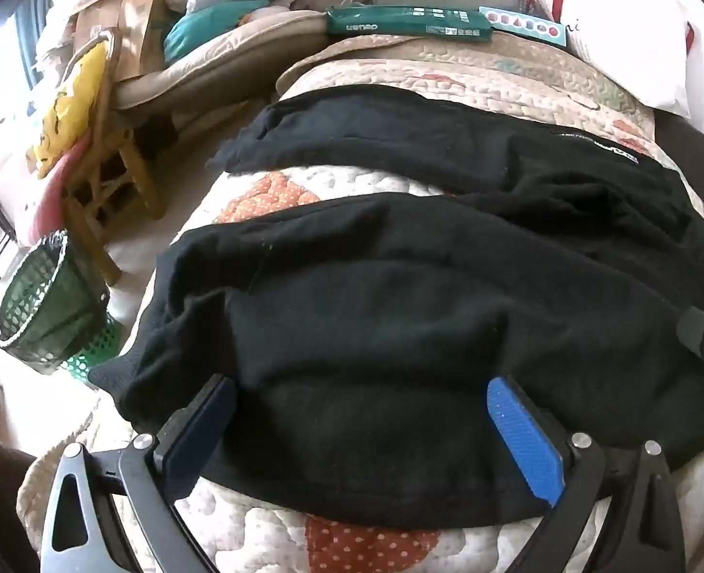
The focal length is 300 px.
Depth to the spot at pixel [462, 448], please. I need it in centimetres. Digits only.
8.7
The spot at pixel [344, 107] is how far from the camera? I need it in centimetres. Digits only.
24.1
Taking depth into account, what's the distance between the spot at pixel [288, 265] and the spot at pixel [185, 389]? I need it in centimetres. Digits only.
7.2
Which of the two, the spot at pixel [228, 216] or the spot at pixel [185, 389], is further from the camera?
spot at pixel [228, 216]
Distance from the spot at pixel [511, 183] to the spot at pixel [545, 435]? I need it in centimetres. Digits only.
15.4
How far does the spot at pixel [288, 265] lie from the point of view of this shot? I need it in centimetres. Digits only.
13.5
Which would the camera see as farther away: the spot at pixel [511, 183] or the spot at pixel [545, 435]?
spot at pixel [511, 183]
